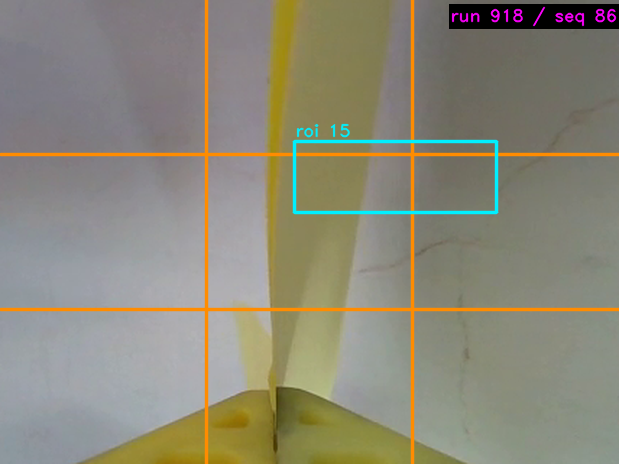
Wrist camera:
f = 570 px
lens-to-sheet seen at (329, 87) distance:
20.7 cm
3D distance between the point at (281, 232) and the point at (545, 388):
10.3 cm
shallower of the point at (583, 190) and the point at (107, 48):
the point at (583, 190)
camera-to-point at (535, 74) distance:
16.7 cm
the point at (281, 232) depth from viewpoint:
21.8 cm
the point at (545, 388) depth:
16.6 cm
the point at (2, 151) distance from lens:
36.4 cm
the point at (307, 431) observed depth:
7.7 cm
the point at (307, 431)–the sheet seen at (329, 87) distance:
15.3 cm
